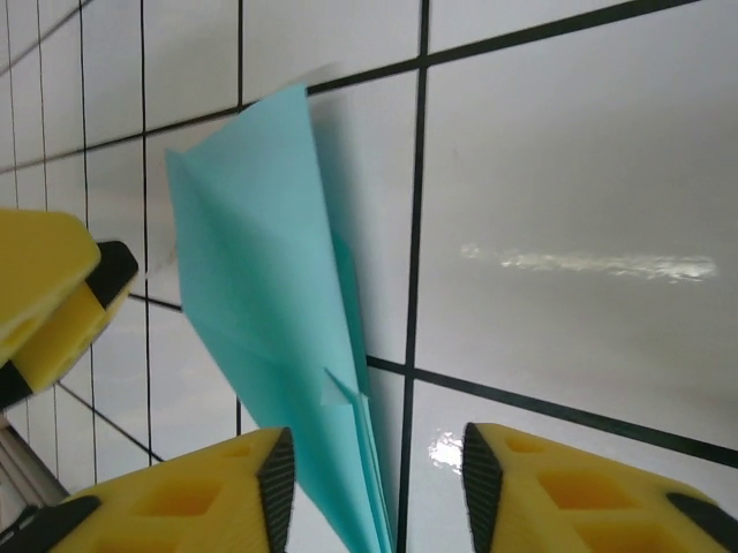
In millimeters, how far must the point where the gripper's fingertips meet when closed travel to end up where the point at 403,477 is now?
74

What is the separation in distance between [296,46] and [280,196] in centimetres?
6.2

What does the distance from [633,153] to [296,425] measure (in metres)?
0.145

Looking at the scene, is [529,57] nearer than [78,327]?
Yes

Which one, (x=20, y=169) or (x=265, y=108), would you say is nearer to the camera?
(x=265, y=108)

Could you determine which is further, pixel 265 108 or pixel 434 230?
pixel 265 108

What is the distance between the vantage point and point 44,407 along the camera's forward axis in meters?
0.452

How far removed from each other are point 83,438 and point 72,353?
261 millimetres

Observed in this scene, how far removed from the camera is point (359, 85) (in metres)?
0.161

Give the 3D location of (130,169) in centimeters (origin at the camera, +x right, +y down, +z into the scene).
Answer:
(-15.0, -7.1, 28.6)

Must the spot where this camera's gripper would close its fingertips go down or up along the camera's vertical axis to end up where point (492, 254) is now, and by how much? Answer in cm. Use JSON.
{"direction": "up", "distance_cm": 4.2}

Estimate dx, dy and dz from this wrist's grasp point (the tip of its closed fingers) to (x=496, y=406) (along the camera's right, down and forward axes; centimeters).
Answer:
(3.6, 0.2, 4.1)

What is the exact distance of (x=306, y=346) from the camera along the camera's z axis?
17.2cm

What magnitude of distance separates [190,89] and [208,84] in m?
0.017

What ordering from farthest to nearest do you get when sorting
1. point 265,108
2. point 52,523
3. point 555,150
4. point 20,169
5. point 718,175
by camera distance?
point 20,169 → point 265,108 → point 555,150 → point 718,175 → point 52,523

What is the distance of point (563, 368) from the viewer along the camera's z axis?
0.396ft

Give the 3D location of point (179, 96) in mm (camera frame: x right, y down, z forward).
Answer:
(-101, -99, 242)

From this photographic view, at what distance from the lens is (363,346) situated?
16.6cm

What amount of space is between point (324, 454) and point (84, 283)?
4.45 inches

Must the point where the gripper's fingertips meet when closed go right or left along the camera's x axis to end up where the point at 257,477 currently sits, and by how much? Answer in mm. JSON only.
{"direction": "left", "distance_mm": 19}

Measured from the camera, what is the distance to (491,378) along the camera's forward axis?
13.4 cm

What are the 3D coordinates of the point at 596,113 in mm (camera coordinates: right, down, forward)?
(56, -42, 112)

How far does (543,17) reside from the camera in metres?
0.119

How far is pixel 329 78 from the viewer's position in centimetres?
17.0

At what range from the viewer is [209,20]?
21.9 centimetres

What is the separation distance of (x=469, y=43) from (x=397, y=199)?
2.02 inches

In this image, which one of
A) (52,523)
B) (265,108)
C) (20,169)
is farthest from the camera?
(20,169)
